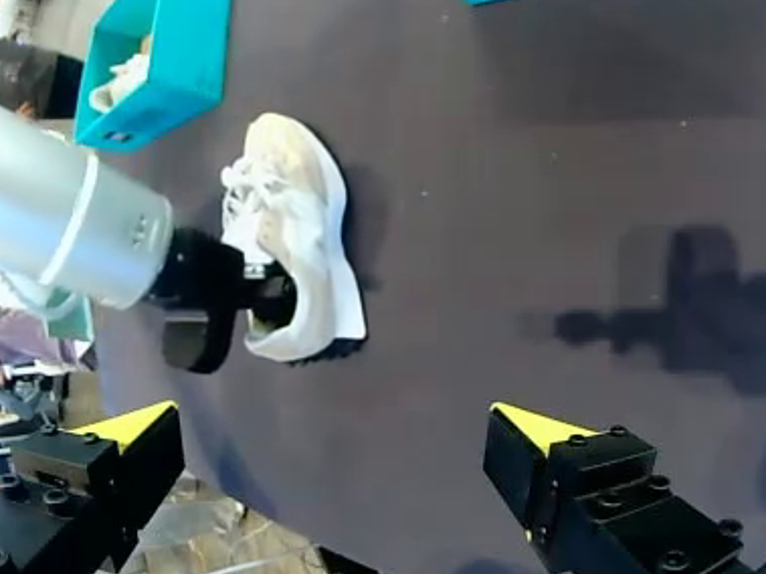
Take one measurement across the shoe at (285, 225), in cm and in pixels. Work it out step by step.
Actual size: about 27.3 cm
Endpoints: (269, 113), (305, 359)
Apparent size = sqrt((305 - 269)^2 + (359 - 113)^2) = 249 px
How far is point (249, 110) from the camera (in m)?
0.585
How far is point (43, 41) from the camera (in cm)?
491.4
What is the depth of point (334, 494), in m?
0.475
